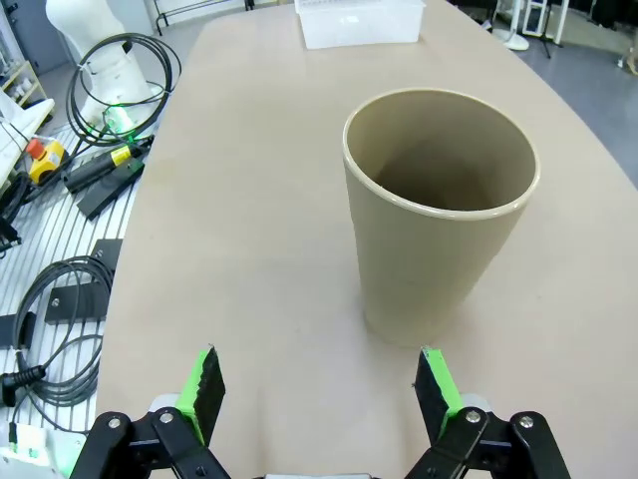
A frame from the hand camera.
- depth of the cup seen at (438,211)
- I'd estimate 12.0cm.
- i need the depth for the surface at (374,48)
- The surface at (374,48) sits about 52.8cm away.
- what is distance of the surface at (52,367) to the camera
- I'd estimate 40.3cm.
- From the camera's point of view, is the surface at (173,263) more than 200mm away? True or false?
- true
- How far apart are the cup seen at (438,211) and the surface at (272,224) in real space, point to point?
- My estimate is 22.5cm.
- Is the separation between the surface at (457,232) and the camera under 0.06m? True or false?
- false
